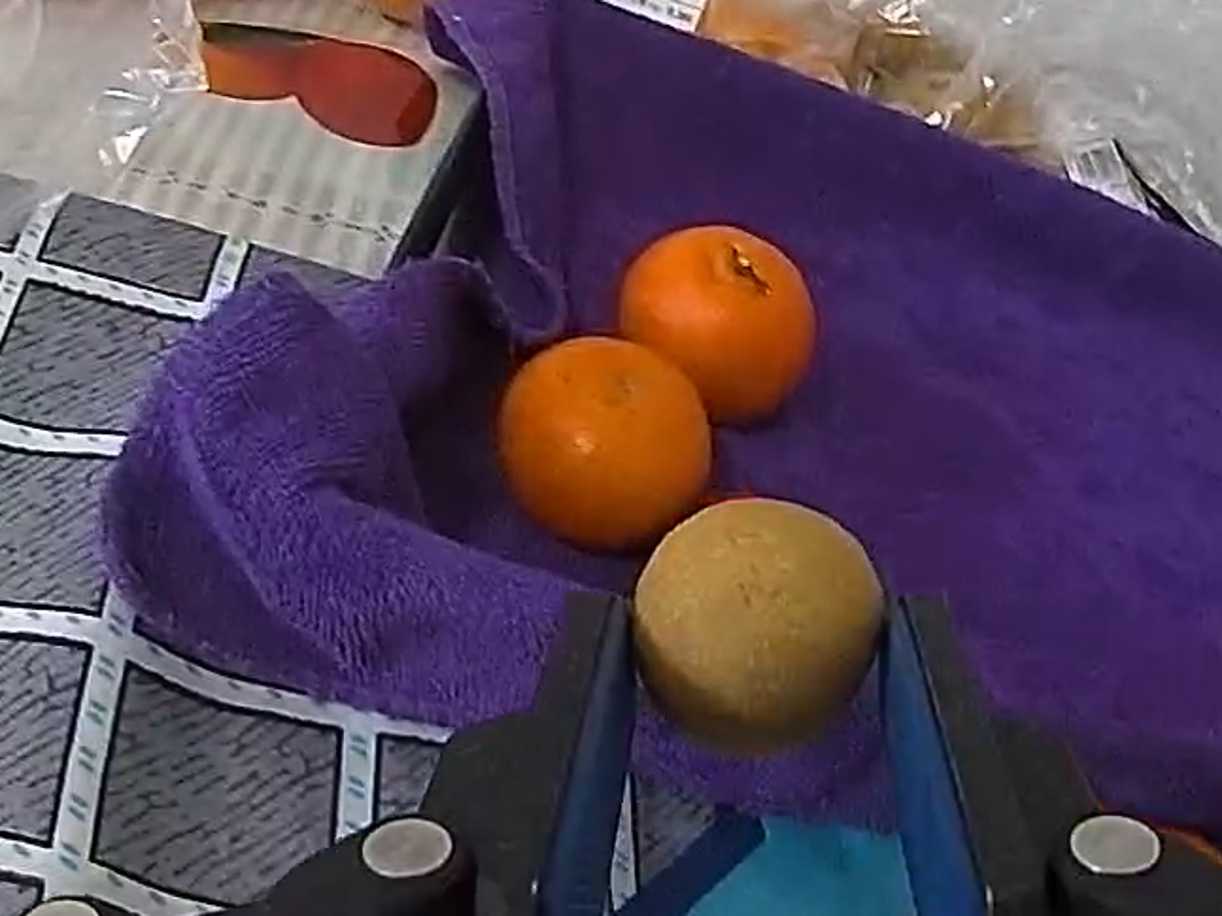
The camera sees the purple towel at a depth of 12.0 inches.
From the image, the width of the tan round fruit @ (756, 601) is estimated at 1.0 inches.
